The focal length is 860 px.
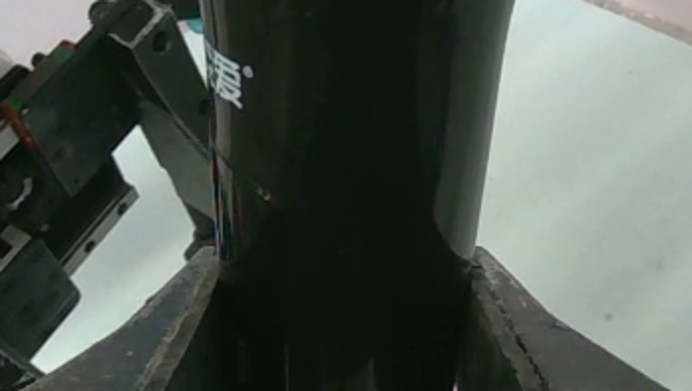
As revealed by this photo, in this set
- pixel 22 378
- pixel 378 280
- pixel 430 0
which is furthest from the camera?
pixel 22 378

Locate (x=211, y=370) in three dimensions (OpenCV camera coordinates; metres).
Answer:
(-0.016, 0.020, 0.100)

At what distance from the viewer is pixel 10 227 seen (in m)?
0.297

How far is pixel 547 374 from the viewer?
0.089 m

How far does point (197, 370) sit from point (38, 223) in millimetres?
236

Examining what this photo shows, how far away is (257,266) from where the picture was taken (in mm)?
112

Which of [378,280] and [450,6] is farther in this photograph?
[378,280]

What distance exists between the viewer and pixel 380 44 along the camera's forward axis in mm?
88

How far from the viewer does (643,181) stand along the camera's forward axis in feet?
1.961

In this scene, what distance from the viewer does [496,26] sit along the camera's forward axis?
95 millimetres

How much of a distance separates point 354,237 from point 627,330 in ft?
1.504

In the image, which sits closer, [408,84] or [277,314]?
[408,84]

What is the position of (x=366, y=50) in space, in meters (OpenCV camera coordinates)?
(0.002, -0.015, 0.088)

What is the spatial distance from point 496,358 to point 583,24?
68.4 centimetres

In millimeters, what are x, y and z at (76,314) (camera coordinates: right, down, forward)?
(-197, 87, 630)

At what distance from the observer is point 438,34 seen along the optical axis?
0.089 m

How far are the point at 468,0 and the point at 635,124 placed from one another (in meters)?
0.587

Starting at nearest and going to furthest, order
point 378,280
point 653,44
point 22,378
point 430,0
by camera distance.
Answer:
point 430,0
point 378,280
point 22,378
point 653,44

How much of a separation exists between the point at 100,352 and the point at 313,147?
3.4 cm

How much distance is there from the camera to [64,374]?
0.091 m

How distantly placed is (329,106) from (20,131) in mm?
207

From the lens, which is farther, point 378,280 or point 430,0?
point 378,280

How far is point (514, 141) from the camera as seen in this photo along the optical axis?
652 millimetres
